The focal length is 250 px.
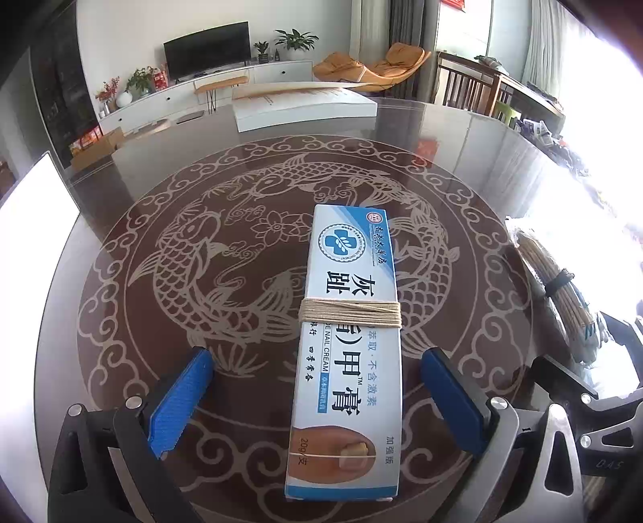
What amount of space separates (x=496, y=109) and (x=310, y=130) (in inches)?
84.44

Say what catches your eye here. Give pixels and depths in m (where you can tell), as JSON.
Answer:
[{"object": "blue-and-white nail cream box", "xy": [350, 354], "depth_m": 0.090}, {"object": "white panel", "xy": [36, 225]}, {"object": "round glass-topped table", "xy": [462, 137]}, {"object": "large flat white box", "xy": [306, 109], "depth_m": 0.287}]

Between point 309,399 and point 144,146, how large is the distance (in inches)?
17.90

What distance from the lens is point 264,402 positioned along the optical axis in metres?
0.104

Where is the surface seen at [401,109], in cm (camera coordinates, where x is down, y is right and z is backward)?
(-30.0, 15.6, -35.9)

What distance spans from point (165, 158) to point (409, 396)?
1.195ft

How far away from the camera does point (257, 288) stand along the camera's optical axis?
0.464ft

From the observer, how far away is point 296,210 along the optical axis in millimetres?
182

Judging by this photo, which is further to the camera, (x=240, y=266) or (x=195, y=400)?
(x=240, y=266)

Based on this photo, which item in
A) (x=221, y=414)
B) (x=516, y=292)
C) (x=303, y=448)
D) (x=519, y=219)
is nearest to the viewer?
(x=303, y=448)

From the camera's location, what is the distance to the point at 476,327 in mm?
124

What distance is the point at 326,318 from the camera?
3.87 inches

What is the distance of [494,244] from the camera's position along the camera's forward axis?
16.3cm

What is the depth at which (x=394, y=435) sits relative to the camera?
70 mm

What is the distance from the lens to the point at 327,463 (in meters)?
0.064

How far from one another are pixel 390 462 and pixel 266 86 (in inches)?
17.78

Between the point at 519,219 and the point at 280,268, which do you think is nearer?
the point at 280,268

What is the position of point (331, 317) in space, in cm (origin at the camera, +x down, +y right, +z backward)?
(1.8, 0.6, -9.8)
